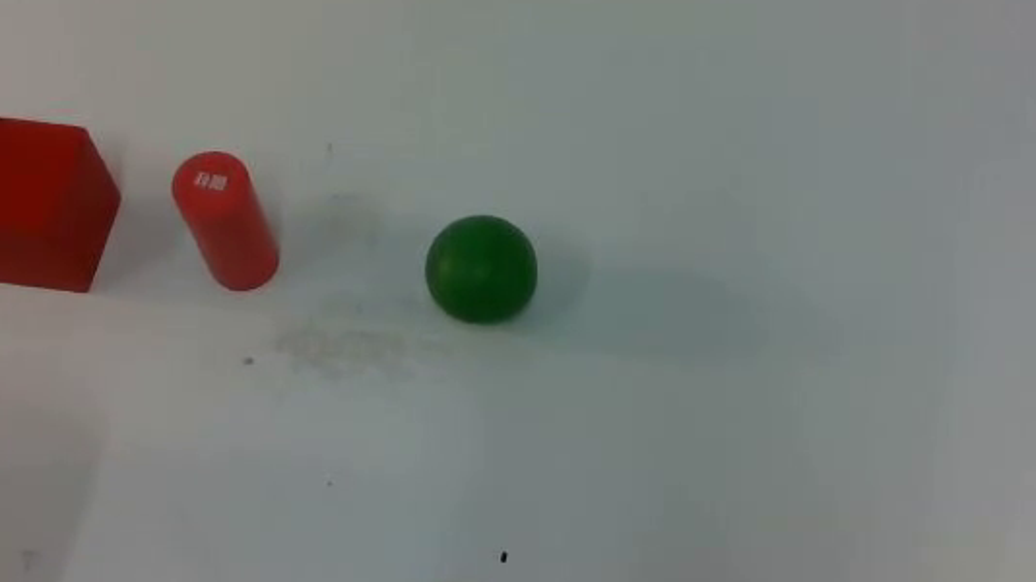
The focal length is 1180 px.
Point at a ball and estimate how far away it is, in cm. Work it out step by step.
Position in the image: (484, 268)
Endpoints: (425, 270), (536, 270)
Span in pixels = 536 - 425 = 111 px
Physical span ≈ 4.4 cm
Distance from the camera = focal length · physical span / span in pixels = 1180 · 4.4 / 111 = 46.8 cm
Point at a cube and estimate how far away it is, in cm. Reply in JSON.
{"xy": [24, 206], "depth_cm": 45.1}
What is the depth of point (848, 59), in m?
0.55
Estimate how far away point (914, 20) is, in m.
0.56
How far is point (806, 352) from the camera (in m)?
0.48
